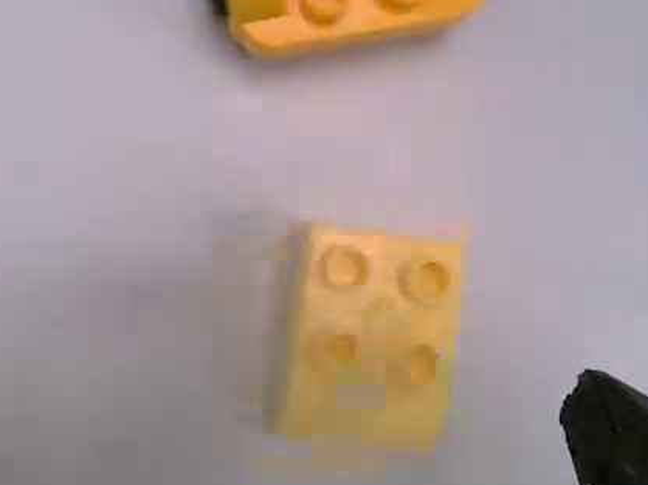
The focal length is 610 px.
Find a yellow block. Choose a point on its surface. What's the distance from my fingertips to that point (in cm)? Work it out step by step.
Where the fingertips would meet: at (253, 411), depth ≈ 9.5 cm
Yellow block: at (369, 333), depth ≈ 11.8 cm
Forward = object depth - fingertip depth = 11.8 - 9.5 = 2.3 cm
Right of the fingertips ≈ 2.3 cm
Down from the fingertips ≈ -0.7 cm
Distance = sqrt(forward^2 + right^2 + down^2) = sqrt(2.3^2 + 2.3^2 + (-0.7)^2) = 3.3 cm
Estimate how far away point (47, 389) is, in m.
0.136
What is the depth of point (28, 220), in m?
0.138
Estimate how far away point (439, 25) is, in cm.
12.9
